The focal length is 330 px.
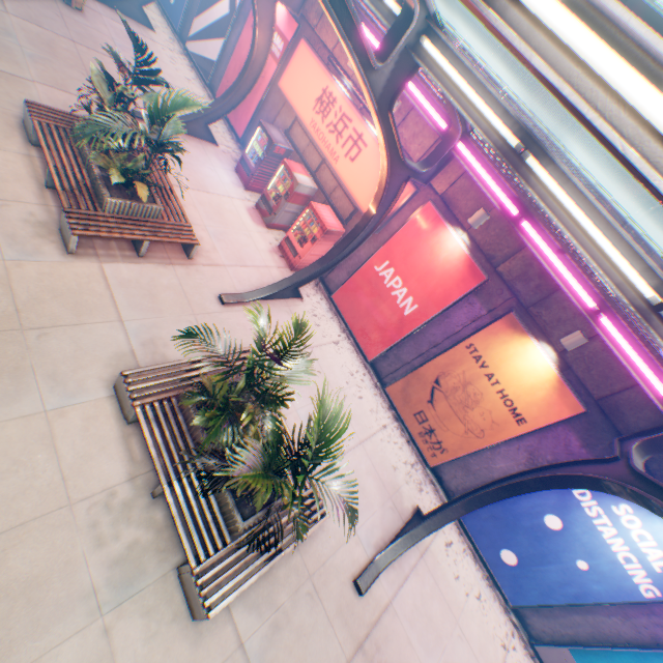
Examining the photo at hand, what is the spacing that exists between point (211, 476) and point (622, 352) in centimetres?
734

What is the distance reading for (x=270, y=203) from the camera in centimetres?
1141

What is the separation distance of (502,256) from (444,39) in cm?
487

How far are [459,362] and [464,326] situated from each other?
949mm

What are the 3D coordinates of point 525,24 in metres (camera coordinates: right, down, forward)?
(0.98, -1.55, 1.68)

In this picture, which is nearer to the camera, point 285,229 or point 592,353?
point 592,353

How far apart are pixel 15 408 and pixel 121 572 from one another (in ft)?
9.48

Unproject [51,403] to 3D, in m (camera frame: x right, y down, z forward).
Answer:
(-4.46, 1.15, 5.28)

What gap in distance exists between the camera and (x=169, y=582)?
4996 millimetres

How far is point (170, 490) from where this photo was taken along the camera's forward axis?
5.10 metres

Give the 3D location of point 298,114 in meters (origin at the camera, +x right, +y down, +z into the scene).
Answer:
(-1.10, -7.29, 11.13)

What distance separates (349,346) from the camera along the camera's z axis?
36.0ft

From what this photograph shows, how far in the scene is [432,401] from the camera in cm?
948

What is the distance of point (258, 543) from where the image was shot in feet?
14.8

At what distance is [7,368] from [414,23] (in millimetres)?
7808

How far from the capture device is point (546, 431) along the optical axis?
25.8 feet

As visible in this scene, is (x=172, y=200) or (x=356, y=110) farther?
(x=356, y=110)

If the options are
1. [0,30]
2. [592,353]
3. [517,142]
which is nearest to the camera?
[517,142]

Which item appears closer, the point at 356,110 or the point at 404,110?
the point at 404,110

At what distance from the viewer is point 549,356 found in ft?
25.1

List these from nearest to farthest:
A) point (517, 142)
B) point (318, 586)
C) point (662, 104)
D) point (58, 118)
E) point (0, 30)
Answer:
point (662, 104), point (517, 142), point (318, 586), point (58, 118), point (0, 30)

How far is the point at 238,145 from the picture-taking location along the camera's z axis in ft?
44.4

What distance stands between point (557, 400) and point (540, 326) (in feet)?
5.60
